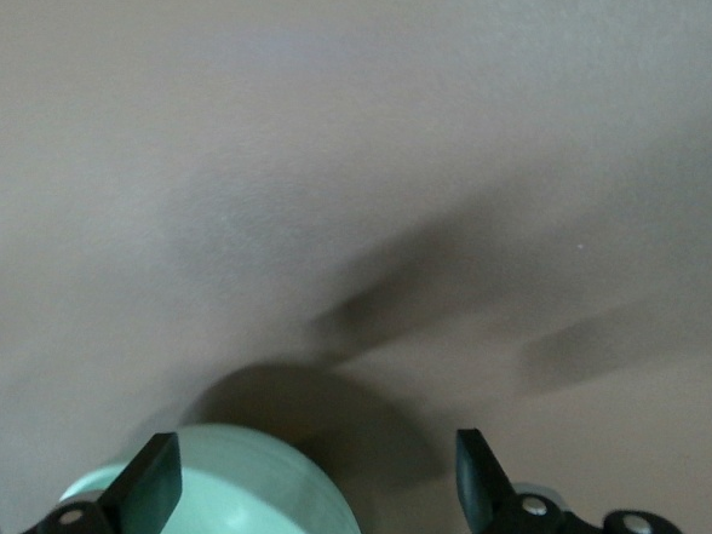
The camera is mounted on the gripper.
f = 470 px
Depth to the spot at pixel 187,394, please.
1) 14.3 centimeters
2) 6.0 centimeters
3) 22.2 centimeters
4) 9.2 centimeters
3)

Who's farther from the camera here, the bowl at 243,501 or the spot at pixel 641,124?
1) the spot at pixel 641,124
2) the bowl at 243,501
2)

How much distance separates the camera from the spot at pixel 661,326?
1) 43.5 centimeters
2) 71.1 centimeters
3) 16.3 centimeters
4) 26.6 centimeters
3)

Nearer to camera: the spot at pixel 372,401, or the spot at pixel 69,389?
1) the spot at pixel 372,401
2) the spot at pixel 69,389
1)

